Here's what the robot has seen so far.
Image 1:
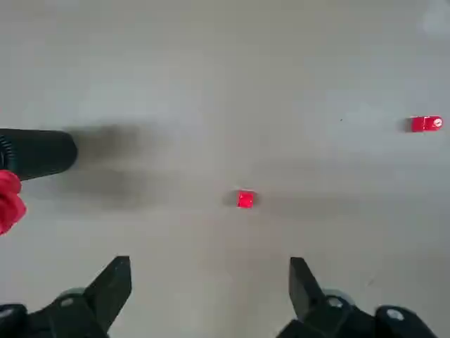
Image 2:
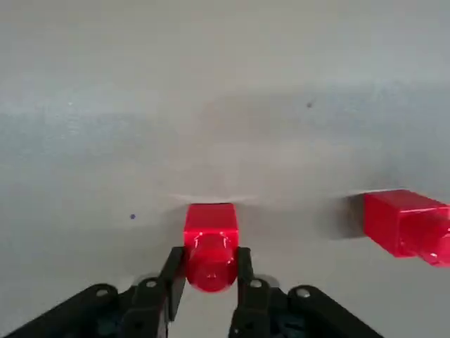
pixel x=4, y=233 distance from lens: 18 cm
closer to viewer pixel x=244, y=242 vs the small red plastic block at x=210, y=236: the small red plastic block at x=210, y=236
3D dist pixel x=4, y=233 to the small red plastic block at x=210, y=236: 15 cm
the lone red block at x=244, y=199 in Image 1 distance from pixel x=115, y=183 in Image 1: 30 cm
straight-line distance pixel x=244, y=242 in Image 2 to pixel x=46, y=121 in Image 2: 15 cm
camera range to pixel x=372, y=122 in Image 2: 17 cm
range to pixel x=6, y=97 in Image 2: 17 cm
